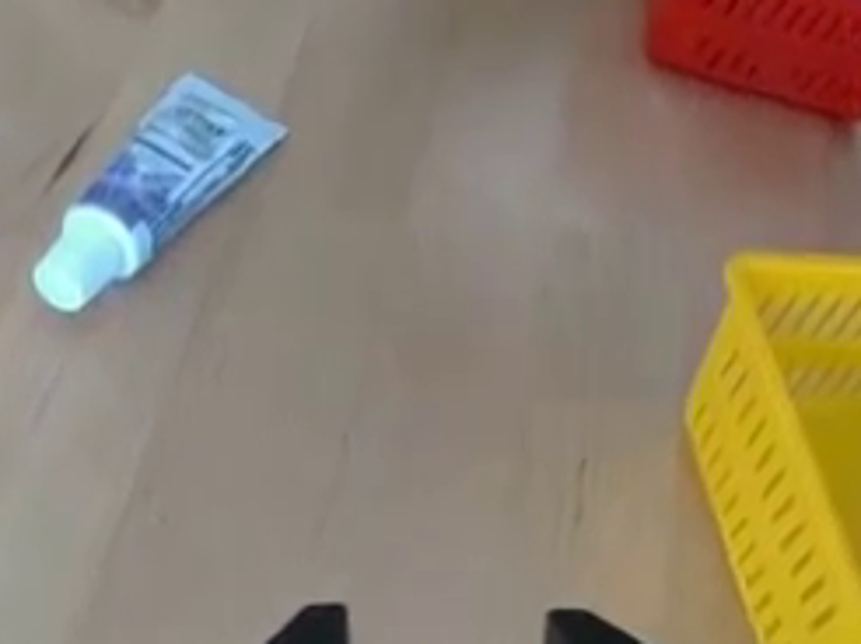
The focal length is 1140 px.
less depth (the red basket vs the small white tube) ... the small white tube
the red basket at (775,19)–the small white tube at (155,187) distance ... 0.220m
width (the small white tube) ... 0.027m
